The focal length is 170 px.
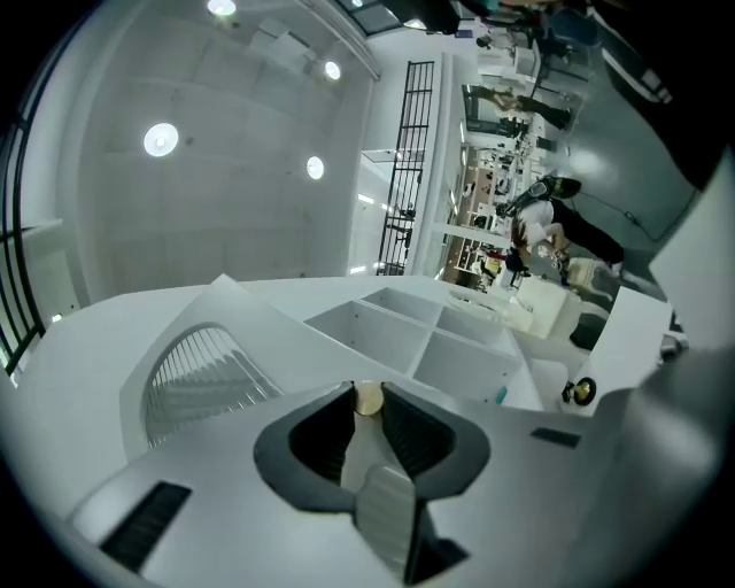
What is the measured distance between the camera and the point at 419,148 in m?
4.21

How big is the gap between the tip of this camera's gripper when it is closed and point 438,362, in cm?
53.8

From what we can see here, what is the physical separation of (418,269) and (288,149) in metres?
4.96

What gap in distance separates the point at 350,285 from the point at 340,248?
4497 mm

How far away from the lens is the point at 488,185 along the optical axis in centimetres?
432.5

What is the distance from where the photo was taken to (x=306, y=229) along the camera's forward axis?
4770mm

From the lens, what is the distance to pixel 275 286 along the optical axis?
1.44 meters

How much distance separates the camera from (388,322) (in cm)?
62.2

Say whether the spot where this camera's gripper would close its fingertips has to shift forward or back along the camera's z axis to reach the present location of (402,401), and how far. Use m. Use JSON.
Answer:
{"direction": "back", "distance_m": 0.029}

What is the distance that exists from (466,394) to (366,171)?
667.3 cm

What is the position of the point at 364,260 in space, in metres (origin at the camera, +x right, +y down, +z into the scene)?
(-0.092, -1.319, 6.357)

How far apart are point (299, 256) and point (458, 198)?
216.59 inches

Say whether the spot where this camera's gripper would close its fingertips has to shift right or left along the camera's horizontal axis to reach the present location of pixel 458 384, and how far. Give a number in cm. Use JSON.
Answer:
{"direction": "right", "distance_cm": 31.7}

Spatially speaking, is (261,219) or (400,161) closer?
(261,219)

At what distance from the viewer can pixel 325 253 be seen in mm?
5555

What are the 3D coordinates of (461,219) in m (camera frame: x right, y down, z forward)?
(3.127, -2.524, 5.101)

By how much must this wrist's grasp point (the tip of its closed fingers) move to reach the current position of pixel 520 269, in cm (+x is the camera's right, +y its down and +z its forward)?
(107.8, -23.9, 87.5)

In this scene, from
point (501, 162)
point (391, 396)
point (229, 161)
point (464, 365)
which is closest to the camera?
point (391, 396)

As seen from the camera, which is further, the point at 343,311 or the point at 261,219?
the point at 261,219

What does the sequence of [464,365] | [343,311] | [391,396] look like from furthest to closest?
[343,311] → [464,365] → [391,396]

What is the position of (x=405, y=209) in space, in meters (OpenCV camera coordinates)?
(1.285, -2.849, 5.321)

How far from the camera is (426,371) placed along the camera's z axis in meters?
0.59

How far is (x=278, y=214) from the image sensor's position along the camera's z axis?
4.02 m

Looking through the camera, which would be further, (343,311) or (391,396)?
(343,311)

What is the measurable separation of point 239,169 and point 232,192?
57.8 cm

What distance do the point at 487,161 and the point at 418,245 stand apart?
381.6cm

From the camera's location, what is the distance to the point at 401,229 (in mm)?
5384
